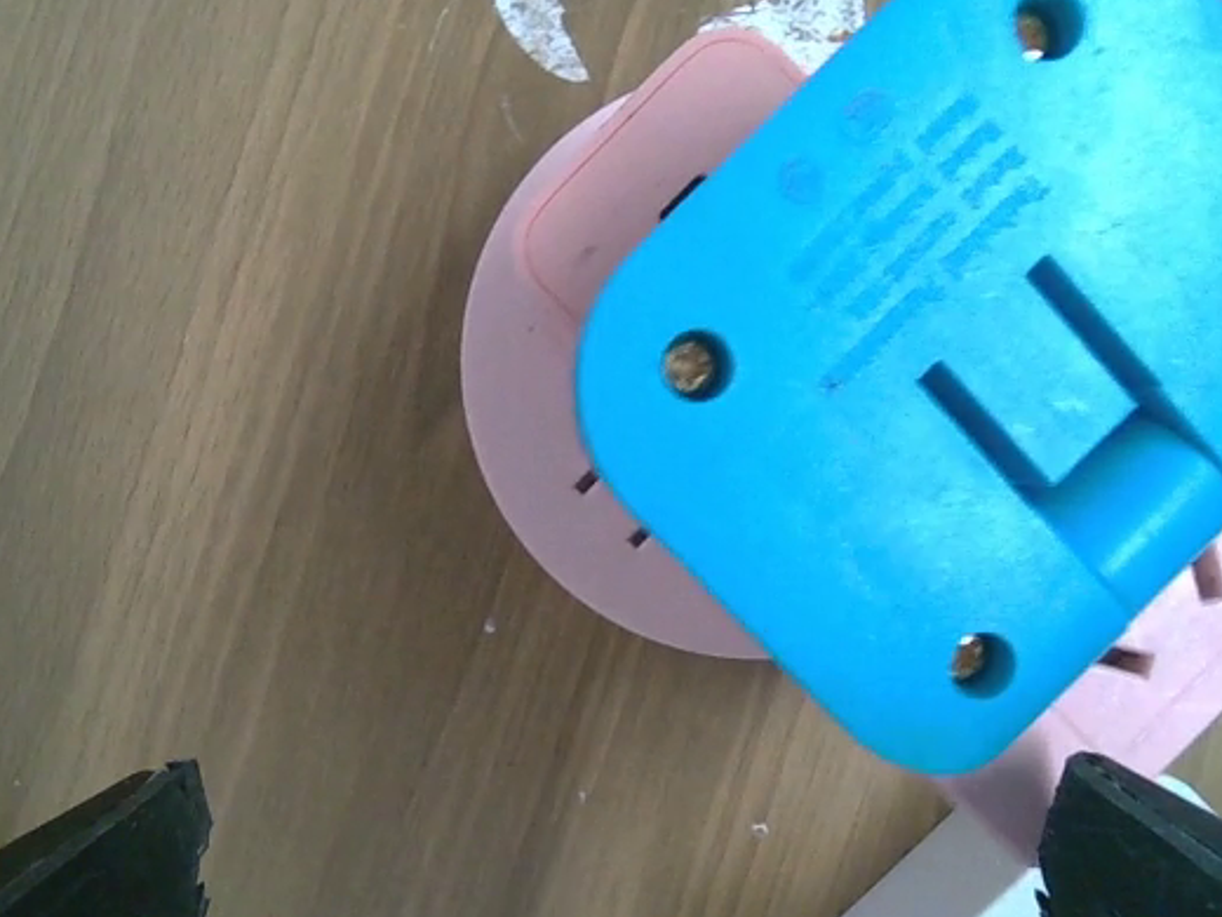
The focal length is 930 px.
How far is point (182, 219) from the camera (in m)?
0.18
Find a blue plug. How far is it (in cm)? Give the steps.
Position in the image: (967, 342)
Edge pixels: (784, 106), (1206, 542)
Size in pixels = sqrt((1206 - 784)^2 + (542 - 106)^2) = 607 px
Real size ≈ 5.2 cm
Depth = focal length * real size / size in pixels = 930 * 5.2 / 607 = 8.0 cm
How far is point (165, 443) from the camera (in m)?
0.18
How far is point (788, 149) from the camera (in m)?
0.08
